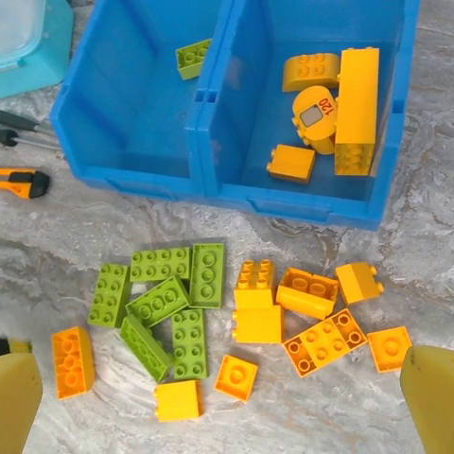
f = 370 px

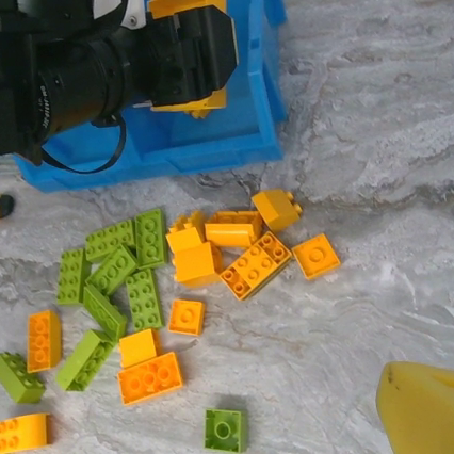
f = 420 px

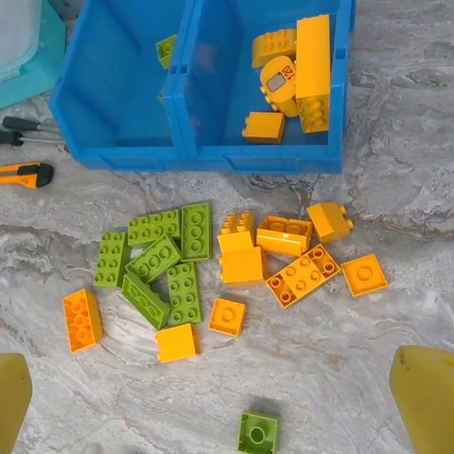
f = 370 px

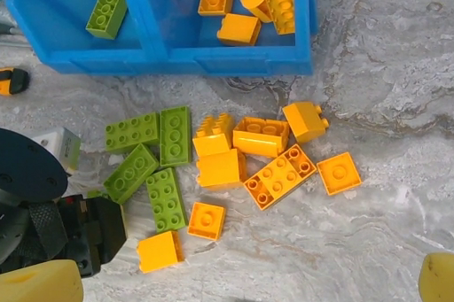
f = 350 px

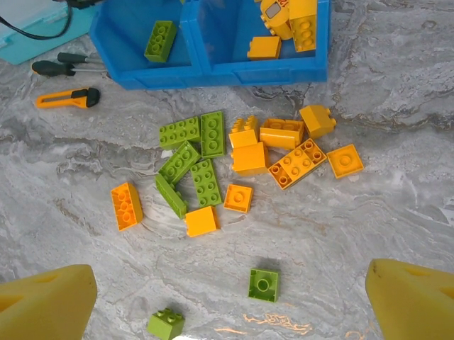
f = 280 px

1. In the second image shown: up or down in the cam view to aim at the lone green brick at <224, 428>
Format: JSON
{"answer": "down"}
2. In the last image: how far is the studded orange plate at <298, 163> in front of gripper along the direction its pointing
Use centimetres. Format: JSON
{"answer_cm": 22.9}
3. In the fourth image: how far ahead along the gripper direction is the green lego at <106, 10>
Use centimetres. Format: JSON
{"answer_cm": 39.4}
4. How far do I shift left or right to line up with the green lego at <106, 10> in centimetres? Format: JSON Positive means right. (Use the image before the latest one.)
{"right_cm": -17.6}
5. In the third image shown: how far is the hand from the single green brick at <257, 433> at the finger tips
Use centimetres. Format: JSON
{"answer_cm": 26.8}
